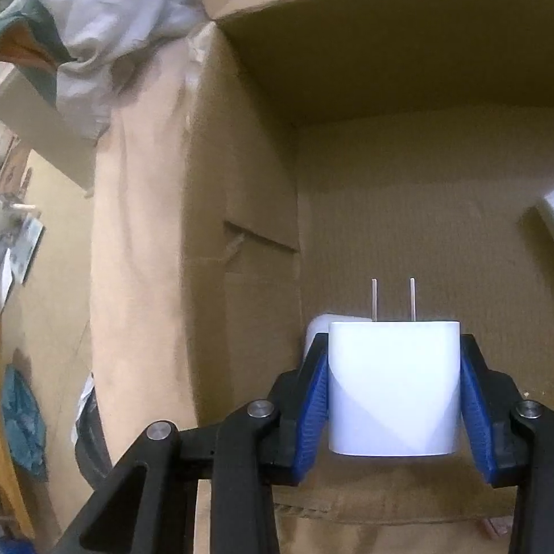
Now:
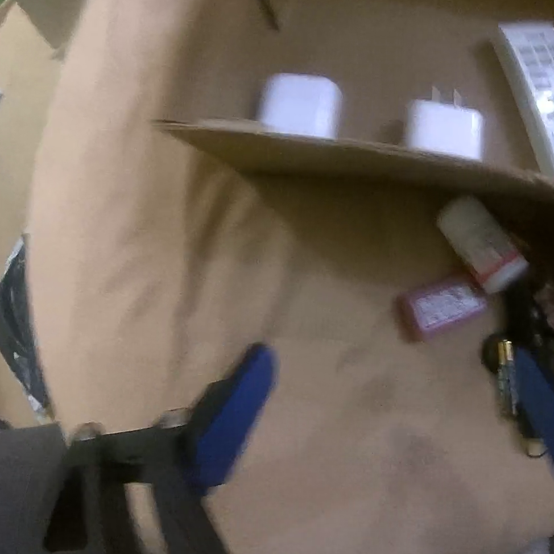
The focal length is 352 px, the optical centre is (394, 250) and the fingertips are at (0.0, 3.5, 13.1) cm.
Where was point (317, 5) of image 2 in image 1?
[333, 206]
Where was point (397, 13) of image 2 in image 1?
[424, 199]
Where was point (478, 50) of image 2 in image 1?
[523, 221]
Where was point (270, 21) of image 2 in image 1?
[285, 249]
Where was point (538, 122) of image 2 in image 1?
out of view
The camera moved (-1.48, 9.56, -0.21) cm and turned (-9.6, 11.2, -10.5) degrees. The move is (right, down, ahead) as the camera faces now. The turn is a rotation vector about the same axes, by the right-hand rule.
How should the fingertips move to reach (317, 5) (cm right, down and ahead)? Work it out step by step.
Same point in image 1: (333, 206)
Lens distortion: too large to triangulate
Depth by eye ≈ 18.6 cm
Right of the camera ≈ -5.1 cm
Down from the camera ≈ -16.2 cm
From the fingertips = (right, down, depth) − fingertips = (-5.1, -16.2, 18.6) − (0.0, 3.5, 13.1) = (-5.1, -19.7, 5.5) cm
If I closed now, would that point be between the fingertips? no
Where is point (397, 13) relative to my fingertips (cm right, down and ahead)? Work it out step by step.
Same point in image 1: (424, 199)
Lens distortion: too large to triangulate
Depth by eye ≈ 19.3 cm
Right of the camera ≈ 0.2 cm
Down from the camera ≈ -15.6 cm
From the fingertips = (right, down, depth) − fingertips = (0.2, -15.6, 19.3) − (0.0, 3.5, 13.1) = (0.2, -19.1, 6.2) cm
If I closed now, would that point be between the fingertips? no
